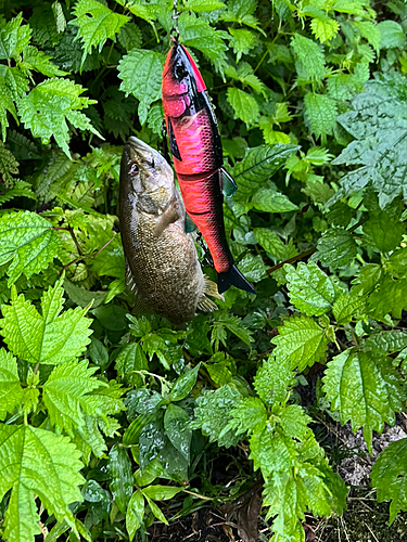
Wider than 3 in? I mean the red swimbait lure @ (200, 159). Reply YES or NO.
NO
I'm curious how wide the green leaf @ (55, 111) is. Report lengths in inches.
2.2 in
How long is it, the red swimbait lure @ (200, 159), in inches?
Around 7.0 in, longest side.
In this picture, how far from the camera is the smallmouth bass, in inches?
Roughly 17.7 in from the viewpoint.
